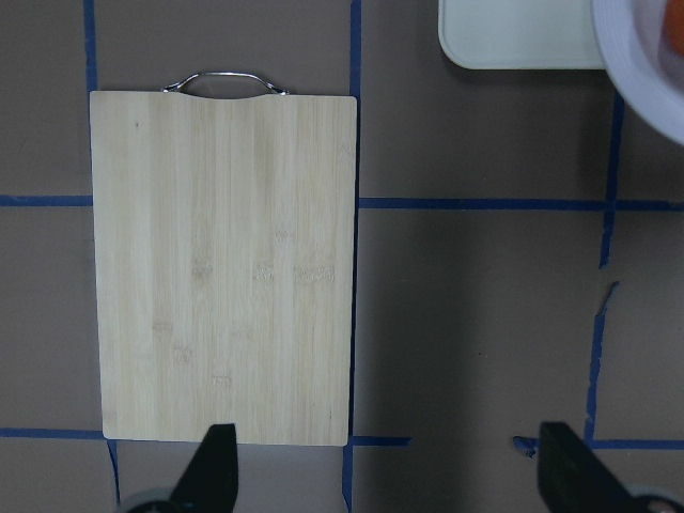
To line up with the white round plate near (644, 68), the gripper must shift right.
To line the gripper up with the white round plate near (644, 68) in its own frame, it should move 187 millimeters right and 164 millimeters up.
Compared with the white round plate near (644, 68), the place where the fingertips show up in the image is lower.
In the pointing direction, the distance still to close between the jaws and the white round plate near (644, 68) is 191 millimeters.
